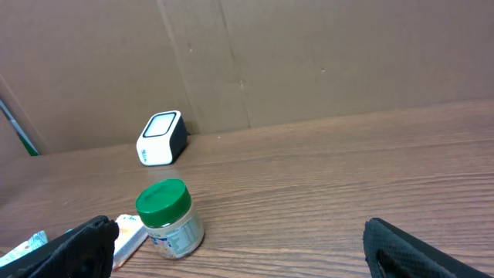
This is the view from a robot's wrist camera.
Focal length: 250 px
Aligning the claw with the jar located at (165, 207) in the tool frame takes 93 mm to the left and 124 mm down.
